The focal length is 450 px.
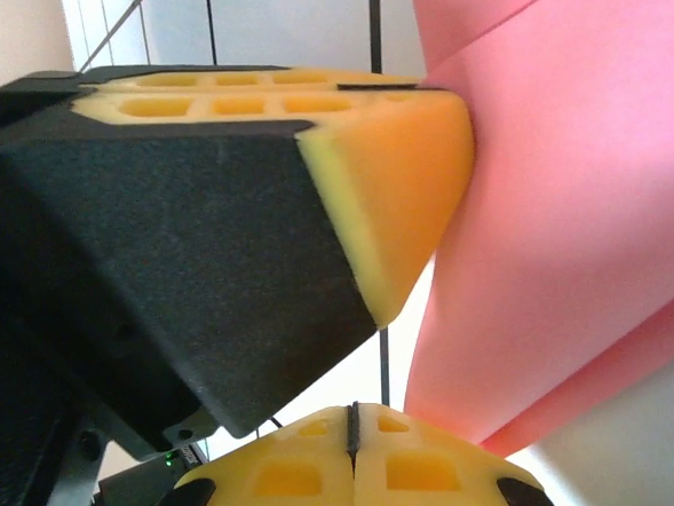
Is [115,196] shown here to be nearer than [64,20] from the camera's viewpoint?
Yes

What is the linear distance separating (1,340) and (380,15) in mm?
96

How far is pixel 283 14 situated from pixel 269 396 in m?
0.111

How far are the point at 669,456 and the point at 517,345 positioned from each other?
0.029m

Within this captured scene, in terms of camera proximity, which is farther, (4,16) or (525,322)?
(4,16)

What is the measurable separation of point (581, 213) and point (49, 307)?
0.082 m

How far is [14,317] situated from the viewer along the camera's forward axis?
0.066m

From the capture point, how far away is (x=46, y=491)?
6.5cm

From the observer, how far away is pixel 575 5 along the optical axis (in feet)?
0.215

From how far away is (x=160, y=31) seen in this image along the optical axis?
0.761ft

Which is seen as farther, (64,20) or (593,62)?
(64,20)

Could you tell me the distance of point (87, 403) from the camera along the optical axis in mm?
77

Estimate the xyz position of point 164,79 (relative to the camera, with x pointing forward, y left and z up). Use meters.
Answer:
(0.086, 0.033, 0.033)

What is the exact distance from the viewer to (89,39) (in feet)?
1.286

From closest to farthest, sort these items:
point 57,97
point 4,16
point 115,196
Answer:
point 115,196 → point 57,97 → point 4,16

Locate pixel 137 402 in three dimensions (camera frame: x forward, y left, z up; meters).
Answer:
(0.083, 0.037, -0.028)

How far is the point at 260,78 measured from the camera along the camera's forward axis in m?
0.087

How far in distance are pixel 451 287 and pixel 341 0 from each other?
7.5cm

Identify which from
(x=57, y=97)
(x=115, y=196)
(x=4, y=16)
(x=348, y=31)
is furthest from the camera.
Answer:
(x=4, y=16)

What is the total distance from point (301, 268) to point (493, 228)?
0.041m

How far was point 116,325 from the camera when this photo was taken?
2.77 inches

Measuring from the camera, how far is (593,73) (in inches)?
2.57

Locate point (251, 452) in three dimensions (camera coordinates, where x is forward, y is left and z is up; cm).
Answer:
(7.0, 1.3, -3.1)
